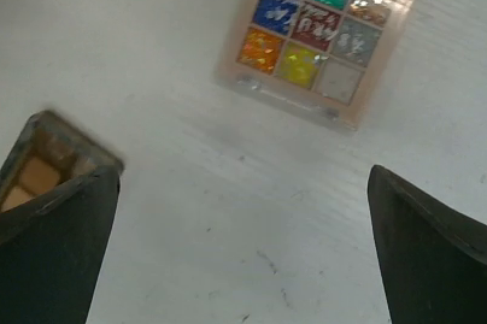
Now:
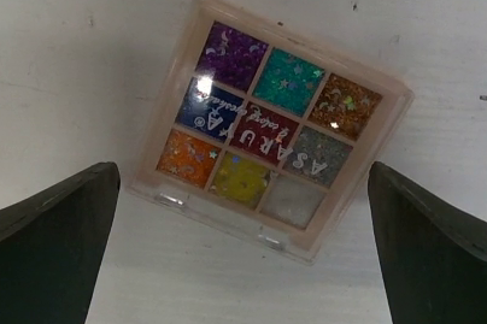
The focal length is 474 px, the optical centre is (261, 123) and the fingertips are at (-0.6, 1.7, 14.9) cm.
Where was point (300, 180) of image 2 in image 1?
[343, 62]
